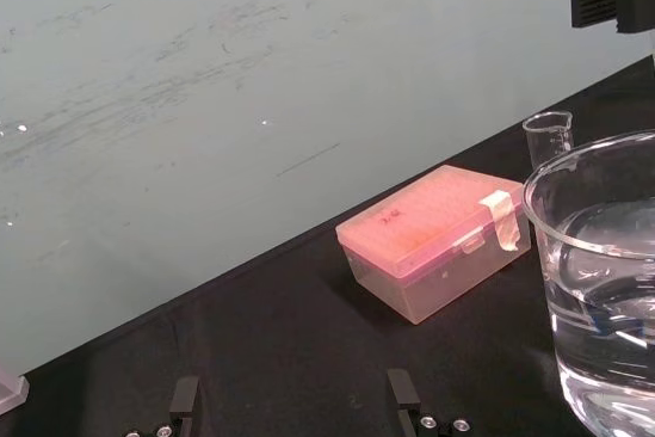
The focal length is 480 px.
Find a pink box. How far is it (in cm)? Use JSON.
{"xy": [436, 239], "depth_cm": 28.6}
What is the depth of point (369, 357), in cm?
29.6
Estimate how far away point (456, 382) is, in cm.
25.9
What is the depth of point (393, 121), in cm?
74.8
